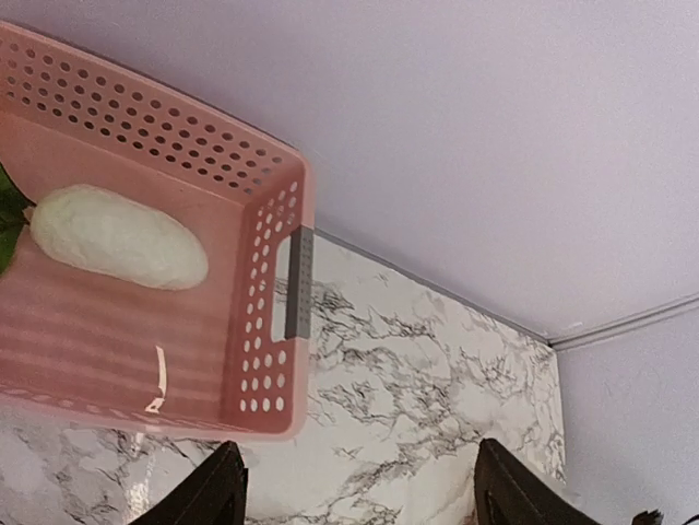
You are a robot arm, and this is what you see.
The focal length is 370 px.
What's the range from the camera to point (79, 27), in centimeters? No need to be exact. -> approximately 17 cm
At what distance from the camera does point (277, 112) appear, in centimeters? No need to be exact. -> approximately 26 cm
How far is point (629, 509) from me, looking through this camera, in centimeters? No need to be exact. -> approximately 54 cm
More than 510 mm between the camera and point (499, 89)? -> no
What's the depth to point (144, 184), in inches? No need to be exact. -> approximately 10 in
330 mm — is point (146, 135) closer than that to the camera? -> yes
